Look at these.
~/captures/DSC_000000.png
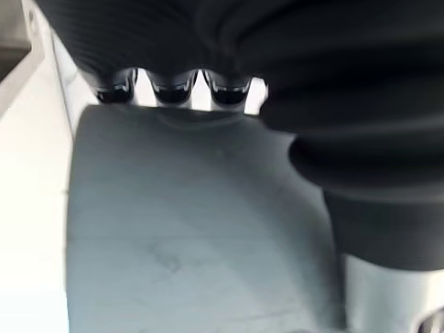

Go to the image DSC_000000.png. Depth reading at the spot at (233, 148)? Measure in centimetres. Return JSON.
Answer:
{"result_cm": 9.2}
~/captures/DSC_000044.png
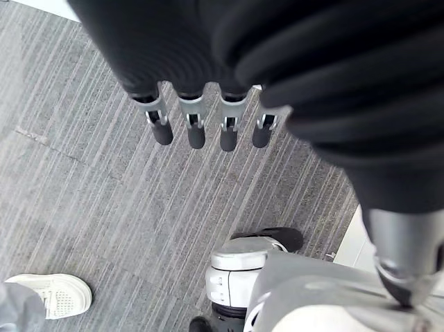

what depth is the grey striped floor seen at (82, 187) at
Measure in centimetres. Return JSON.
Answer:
{"result_cm": 63.6}
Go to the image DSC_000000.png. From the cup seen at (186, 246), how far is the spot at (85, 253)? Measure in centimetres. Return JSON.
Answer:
{"result_cm": 2.7}
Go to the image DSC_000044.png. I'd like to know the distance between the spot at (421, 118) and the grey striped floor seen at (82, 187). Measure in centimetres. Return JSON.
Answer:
{"result_cm": 76.5}
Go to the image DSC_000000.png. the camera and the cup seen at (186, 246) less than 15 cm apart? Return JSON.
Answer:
{"result": true}
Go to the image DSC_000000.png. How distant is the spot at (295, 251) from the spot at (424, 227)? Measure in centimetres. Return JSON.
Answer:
{"result_cm": 3.5}
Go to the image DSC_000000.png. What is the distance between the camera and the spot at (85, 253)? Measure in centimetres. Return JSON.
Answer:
{"result_cm": 7.3}
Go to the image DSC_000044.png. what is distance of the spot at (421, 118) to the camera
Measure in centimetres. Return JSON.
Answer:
{"result_cm": 6.1}
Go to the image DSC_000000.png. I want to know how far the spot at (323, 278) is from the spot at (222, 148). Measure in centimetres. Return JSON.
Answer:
{"result_cm": 5.1}
